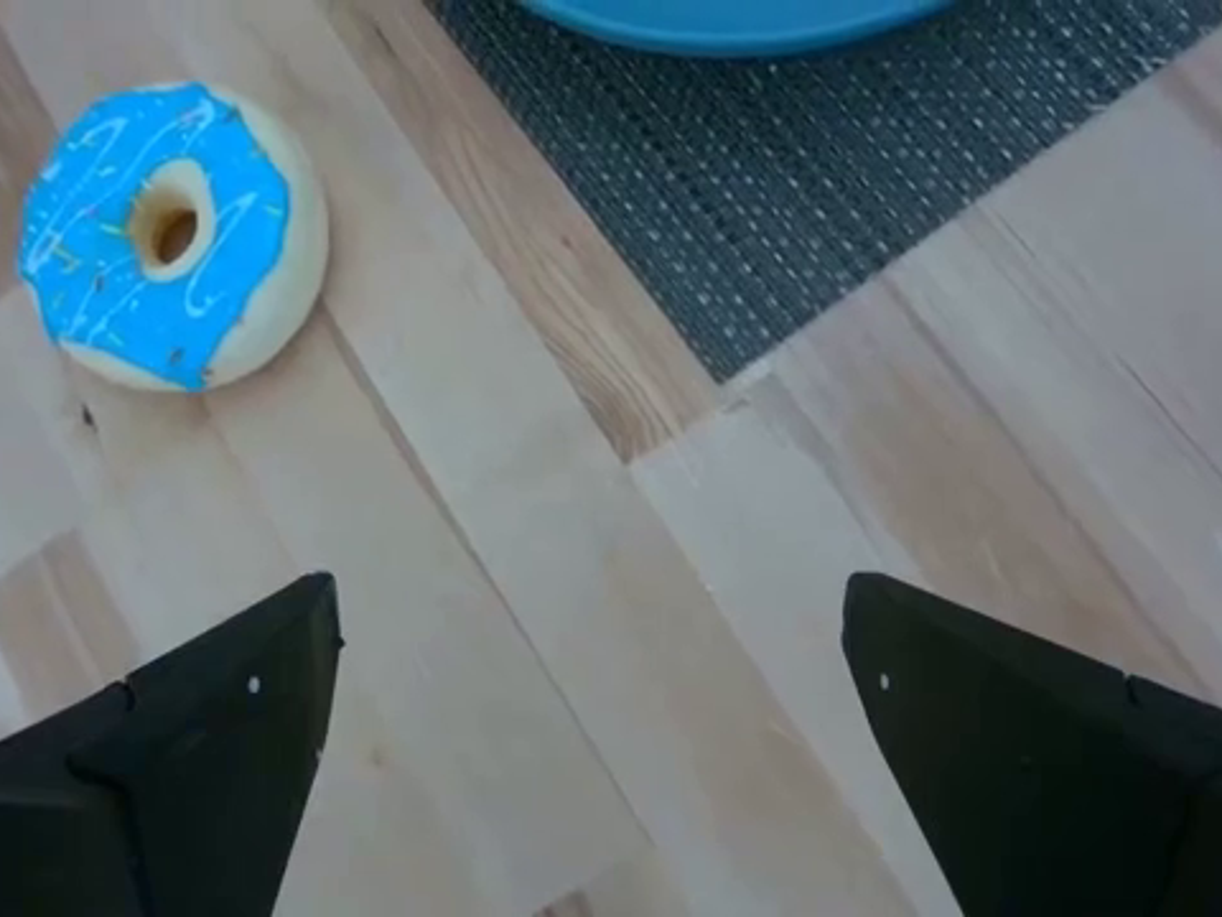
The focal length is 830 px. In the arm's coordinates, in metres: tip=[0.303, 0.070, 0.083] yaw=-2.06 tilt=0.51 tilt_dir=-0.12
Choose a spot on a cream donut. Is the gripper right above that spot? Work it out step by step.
Cream donut: pixel (174, 243)
Spot straight below the gripper: (637, 582)
Error right in the image ≈ -0.122 m
Error up in the image ≈ 0.090 m
Image right, in the arm's axes = (cos(yaw), sin(yaw)) = (cos(-2.06), sin(-2.06)) = (-0.470, -0.883)
Image up, in the arm's axes = (-sin(yaw), cos(yaw)) = (0.883, -0.470)
Move = error right * image right + error up * image up = -0.122 * (-0.470, -0.883) + 0.090 * (0.883, -0.470) = (0.137, 0.065) m
New position = tip + move = (0.303, 0.070) + (0.137, 0.065) = (0.440, 0.135) m
Length of the move = sqrt(0.137^2 + 0.065^2) = 0.152 m
Lined up (within 0.02 m)? 0.152 >= 0.02, so no
